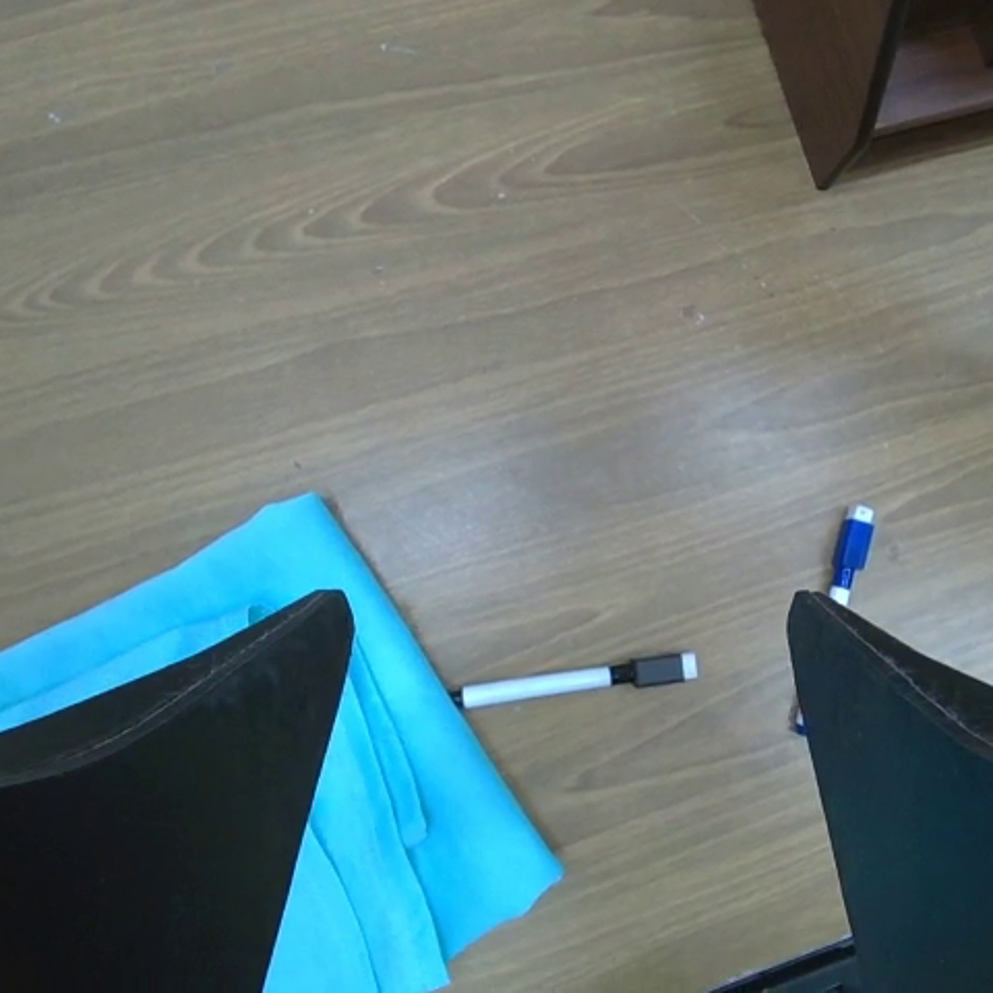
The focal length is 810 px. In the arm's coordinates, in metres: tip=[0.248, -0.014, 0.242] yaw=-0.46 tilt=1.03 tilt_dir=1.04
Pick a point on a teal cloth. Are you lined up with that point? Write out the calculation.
Teal cloth: at (418, 857)
Going straight down, the gripper lands at: (532, 622)
Error right in the picture ~ -0.047 m
Error up in the picture ~ -0.098 m
Picture right, in the arm's axes = (cos(yaw), sin(yaw)) = (cos(-0.46), sin(-0.46)) = (0.896, -0.444)
Picture up, in the arm's axes = (-sin(yaw), cos(yaw)) = (0.444, 0.896)
Move = error right * picture right + error up * picture up = -0.047 * (0.896, -0.444) + (-0.098) * (0.444, 0.896) = (-0.086, -0.067) m
New position = tip + move = (0.248, -0.014) + (-0.086, -0.067) = (0.162, -0.081) m
Length of the move = sqrt((-0.086)**2 + (-0.067)**2) = 0.109 m
Lined up (within 0.02 m)? 0.109 >= 0.02, so no
